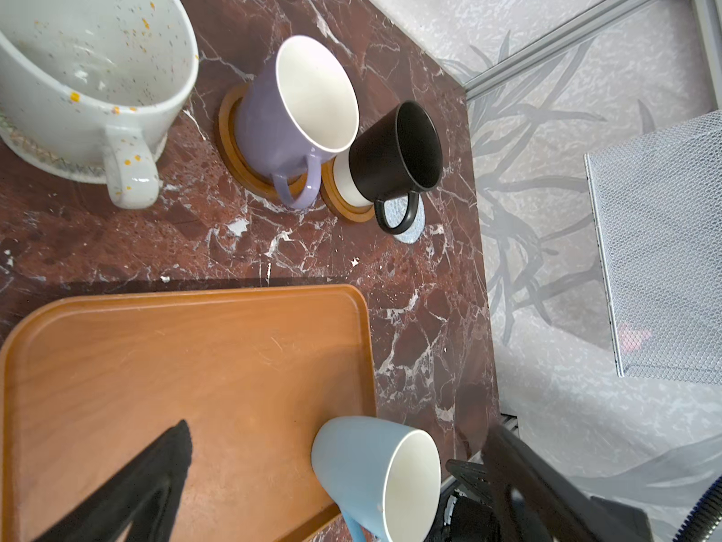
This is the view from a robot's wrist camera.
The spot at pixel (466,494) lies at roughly 47.0 cm from the camera.
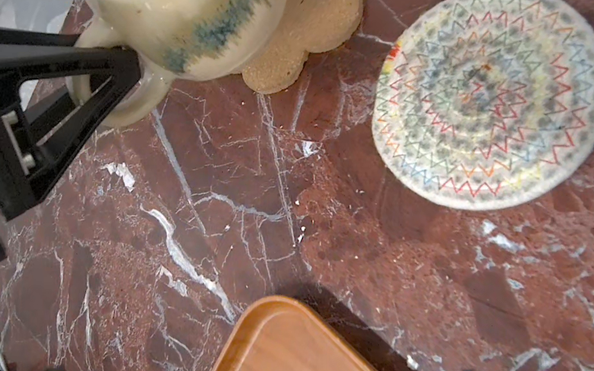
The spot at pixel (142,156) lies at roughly 36.1 cm from the camera.
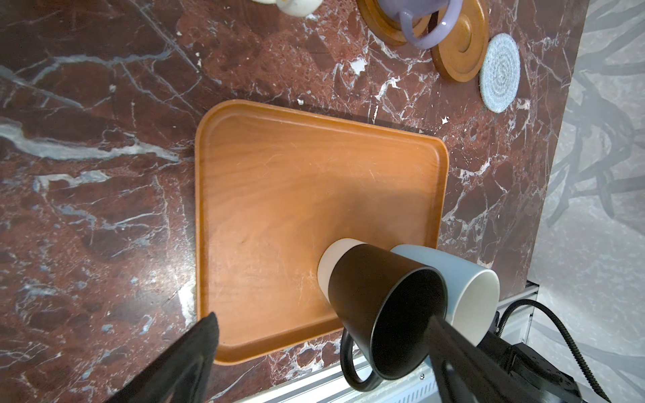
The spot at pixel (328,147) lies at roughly 23.5 cm from the camera.
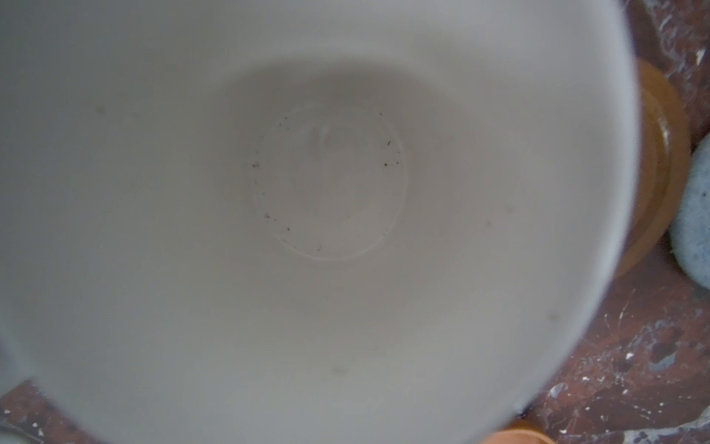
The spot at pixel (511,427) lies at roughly 14.6 cm from the camera.
